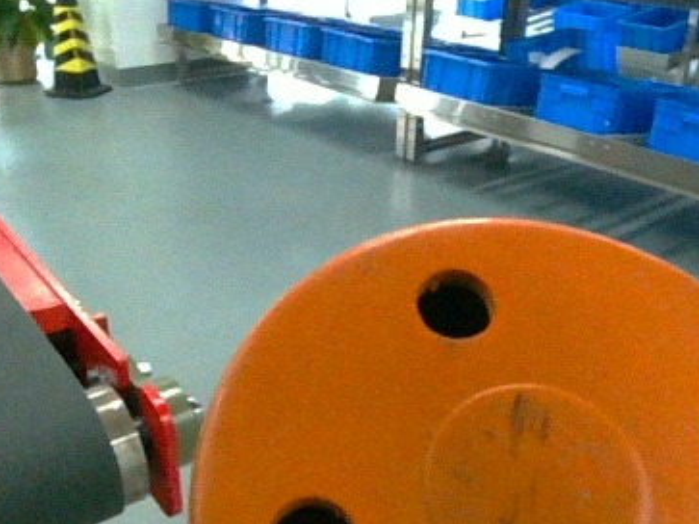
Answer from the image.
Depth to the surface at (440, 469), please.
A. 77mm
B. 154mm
A
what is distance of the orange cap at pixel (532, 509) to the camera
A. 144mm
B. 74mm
B
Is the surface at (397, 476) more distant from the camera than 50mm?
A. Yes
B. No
A
